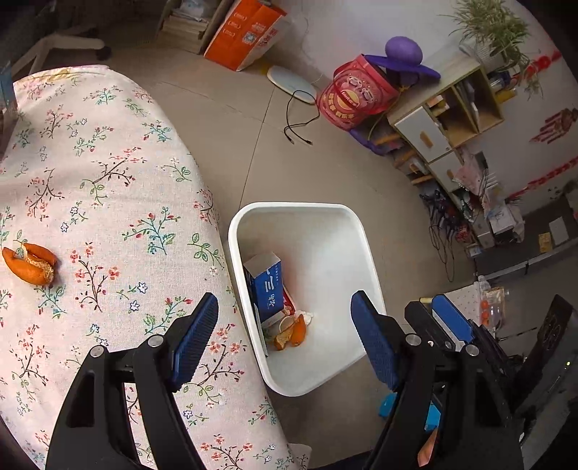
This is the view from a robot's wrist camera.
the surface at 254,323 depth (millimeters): 199
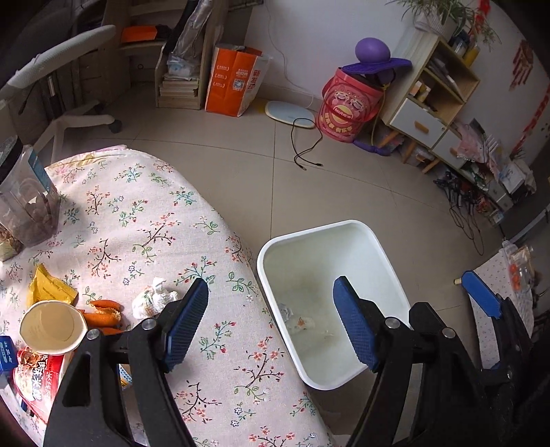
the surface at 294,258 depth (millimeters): 342
